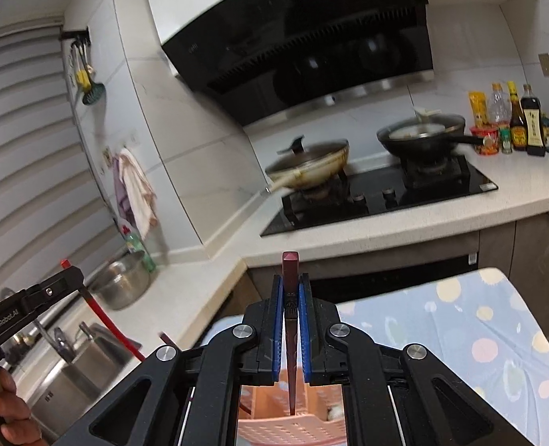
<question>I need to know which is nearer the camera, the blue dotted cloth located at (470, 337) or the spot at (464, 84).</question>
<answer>blue dotted cloth located at (470, 337)</answer>
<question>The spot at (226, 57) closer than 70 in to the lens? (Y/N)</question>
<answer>Y</answer>
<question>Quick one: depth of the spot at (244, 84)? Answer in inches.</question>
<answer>35</answer>
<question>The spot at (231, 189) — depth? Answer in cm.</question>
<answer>100</answer>
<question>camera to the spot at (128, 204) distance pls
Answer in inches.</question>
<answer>31</answer>
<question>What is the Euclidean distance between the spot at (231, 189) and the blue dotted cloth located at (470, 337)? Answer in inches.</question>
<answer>37</answer>
